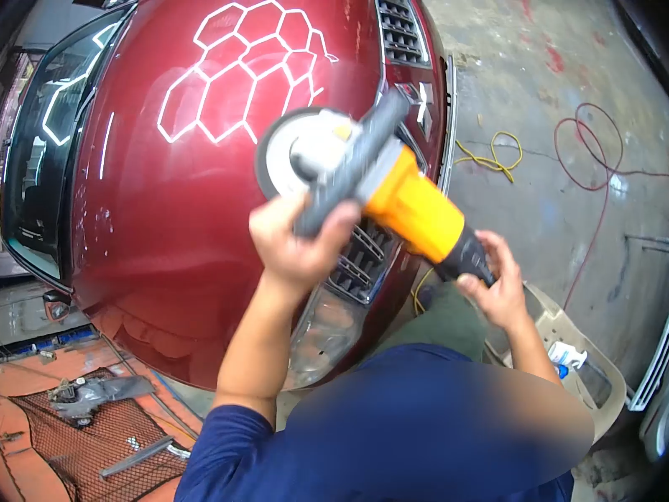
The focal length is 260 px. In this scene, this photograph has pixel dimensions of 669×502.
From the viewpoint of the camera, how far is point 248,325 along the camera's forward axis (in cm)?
30.1

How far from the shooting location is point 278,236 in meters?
0.220

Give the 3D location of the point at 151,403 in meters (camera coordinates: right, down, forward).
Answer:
(-1.185, 1.003, 1.145)

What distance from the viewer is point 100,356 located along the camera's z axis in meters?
1.323

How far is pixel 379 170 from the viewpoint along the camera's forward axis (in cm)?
25.4

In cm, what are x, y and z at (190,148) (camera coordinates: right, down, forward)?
(-25.5, -18.7, 38.4)

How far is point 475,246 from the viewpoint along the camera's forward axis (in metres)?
0.305

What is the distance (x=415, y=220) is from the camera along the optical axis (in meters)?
0.278

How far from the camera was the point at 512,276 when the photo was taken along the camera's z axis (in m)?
0.298

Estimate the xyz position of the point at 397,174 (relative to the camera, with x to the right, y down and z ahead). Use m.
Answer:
(0.067, -0.080, 0.260)

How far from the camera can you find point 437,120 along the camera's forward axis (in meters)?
0.511

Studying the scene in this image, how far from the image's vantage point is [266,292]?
282mm
